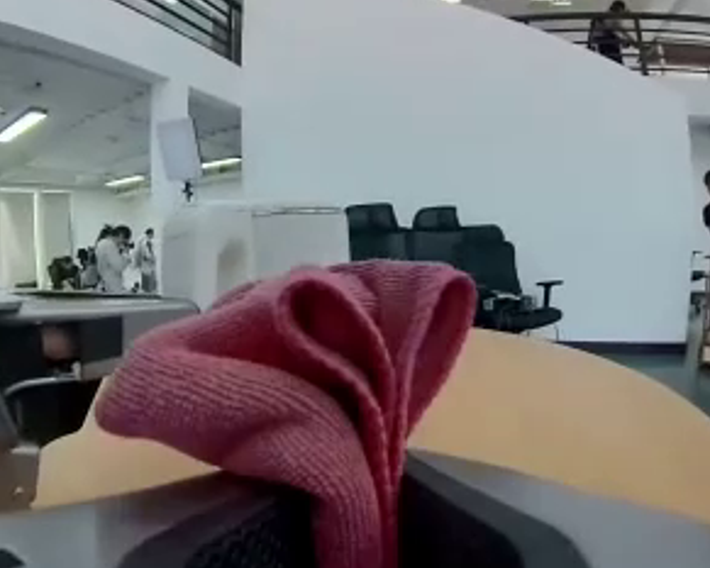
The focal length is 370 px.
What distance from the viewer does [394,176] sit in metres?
3.152

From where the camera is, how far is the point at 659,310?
2567 mm

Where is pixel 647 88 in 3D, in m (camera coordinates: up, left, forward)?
(1.593, -2.424, 2.325)

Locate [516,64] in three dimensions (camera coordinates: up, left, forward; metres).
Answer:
(1.836, -1.352, 2.647)

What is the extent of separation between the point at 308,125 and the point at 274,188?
0.716 metres

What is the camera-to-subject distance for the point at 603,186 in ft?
8.486

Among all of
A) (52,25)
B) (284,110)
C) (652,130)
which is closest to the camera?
(52,25)

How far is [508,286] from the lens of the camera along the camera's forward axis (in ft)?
8.834

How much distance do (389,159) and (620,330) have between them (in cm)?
249.3

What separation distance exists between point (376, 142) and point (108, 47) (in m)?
2.329

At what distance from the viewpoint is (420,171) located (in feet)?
10.053

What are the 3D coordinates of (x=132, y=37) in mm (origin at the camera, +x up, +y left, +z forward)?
(1922, 1764, 2309)

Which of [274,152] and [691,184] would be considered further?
[274,152]

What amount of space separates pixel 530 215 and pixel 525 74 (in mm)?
1204

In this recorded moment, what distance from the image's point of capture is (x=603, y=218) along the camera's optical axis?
2627 millimetres

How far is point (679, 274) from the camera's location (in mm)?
2473

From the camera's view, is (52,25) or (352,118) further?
(352,118)

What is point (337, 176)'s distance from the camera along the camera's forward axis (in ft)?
10.918

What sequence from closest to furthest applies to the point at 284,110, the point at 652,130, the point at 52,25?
the point at 52,25
the point at 652,130
the point at 284,110

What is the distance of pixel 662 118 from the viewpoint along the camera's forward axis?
2329 millimetres

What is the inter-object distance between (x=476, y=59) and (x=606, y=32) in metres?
2.963

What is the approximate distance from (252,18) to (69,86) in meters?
2.037

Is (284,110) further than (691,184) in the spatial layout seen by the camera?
Yes
